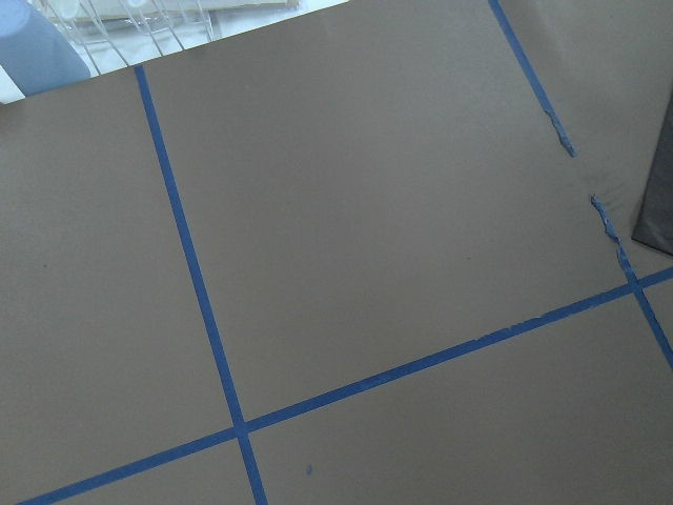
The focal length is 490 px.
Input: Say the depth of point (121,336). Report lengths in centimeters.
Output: Approximately 47 cm.
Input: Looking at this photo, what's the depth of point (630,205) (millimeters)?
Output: It's 498 mm away.
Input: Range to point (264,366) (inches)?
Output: That's 18 in.
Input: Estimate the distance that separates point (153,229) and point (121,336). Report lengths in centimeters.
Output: The distance is about 11 cm.
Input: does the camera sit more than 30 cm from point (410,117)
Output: yes
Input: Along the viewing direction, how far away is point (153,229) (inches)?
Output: About 19 in.
